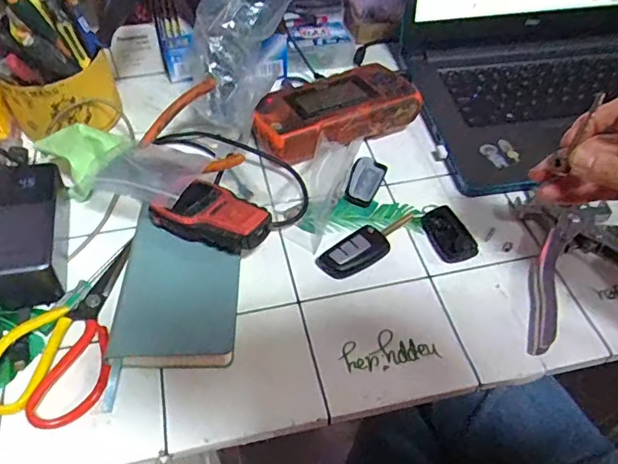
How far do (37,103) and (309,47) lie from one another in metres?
0.314

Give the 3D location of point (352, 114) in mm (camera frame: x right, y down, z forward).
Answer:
(44, -121, 546)

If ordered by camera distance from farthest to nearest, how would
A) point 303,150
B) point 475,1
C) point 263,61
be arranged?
point 475,1 > point 263,61 > point 303,150

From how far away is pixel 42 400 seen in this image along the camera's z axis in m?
0.390

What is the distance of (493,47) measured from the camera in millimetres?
699

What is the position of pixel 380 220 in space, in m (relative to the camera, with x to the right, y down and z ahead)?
(0.071, -0.011, 0.518)

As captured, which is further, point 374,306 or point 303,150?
point 303,150

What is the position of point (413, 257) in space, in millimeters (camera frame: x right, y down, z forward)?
(96, 23, 485)

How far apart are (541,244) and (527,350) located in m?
0.109

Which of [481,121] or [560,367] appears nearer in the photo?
[560,367]

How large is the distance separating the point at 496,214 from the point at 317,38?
0.310 metres

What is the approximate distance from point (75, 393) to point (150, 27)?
408mm

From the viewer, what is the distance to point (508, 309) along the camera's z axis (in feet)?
1.481

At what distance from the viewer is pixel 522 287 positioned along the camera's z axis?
46.3 cm

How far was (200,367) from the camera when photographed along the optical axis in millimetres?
412

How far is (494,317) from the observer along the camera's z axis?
17.63 inches

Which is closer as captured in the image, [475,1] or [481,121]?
[481,121]

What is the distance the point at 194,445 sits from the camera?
373mm

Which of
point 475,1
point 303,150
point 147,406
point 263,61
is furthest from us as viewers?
point 475,1

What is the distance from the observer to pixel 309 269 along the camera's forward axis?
47.7 cm

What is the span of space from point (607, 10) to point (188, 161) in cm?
62.4

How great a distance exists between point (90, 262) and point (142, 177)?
9.4cm

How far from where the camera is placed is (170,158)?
49.5 cm
